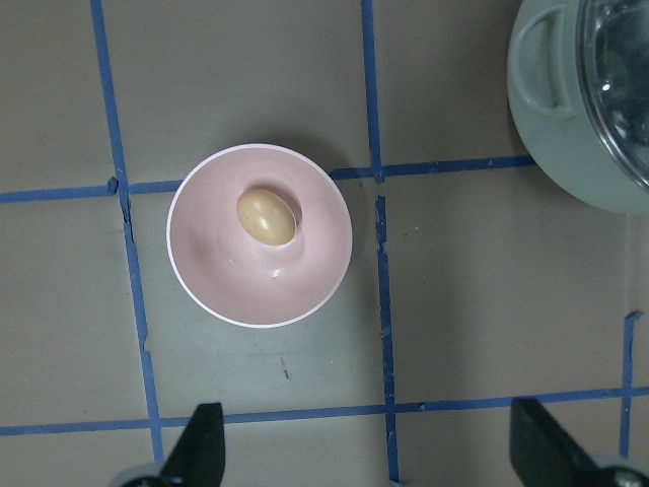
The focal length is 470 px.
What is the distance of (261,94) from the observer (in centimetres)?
42.5

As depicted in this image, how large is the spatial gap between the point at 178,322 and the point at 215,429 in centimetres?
34.6

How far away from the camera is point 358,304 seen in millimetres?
459

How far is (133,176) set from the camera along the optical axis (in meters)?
0.437

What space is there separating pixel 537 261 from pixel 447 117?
6.43 inches

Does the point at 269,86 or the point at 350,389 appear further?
the point at 350,389

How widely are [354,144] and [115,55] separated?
0.229 metres

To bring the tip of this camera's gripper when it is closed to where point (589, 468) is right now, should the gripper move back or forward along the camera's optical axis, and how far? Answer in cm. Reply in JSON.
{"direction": "back", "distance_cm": 5.0}

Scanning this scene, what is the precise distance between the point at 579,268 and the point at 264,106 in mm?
337

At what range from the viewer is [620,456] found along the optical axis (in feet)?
1.597

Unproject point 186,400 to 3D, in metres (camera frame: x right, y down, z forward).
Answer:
(-0.145, 0.160, 0.475)

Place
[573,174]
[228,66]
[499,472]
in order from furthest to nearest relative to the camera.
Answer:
1. [499,472]
2. [228,66]
3. [573,174]

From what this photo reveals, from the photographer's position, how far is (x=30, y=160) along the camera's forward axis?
0.434 m

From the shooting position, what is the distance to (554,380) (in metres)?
0.472

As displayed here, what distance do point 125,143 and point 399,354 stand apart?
33.0 centimetres

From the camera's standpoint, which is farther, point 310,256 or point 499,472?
point 499,472

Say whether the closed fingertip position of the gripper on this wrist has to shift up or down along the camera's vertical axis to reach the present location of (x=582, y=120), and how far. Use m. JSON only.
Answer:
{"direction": "up", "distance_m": 0.141}

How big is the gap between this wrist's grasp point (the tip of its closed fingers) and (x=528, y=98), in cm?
25.4

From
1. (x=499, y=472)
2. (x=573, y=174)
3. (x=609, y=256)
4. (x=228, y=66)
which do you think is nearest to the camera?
(x=573, y=174)

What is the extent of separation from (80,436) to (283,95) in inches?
15.77

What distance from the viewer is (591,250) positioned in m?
0.450

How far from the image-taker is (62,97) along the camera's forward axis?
0.425 m

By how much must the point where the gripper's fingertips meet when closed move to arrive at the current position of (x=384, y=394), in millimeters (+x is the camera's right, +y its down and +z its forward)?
(45, 95, 314)

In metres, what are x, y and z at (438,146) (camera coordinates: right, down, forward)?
(0.101, -0.089, 0.433)

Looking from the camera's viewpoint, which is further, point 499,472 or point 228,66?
point 499,472

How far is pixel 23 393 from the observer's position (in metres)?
0.473

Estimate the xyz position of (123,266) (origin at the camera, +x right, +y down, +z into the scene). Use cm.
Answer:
(-19.8, 2.3, 45.2)
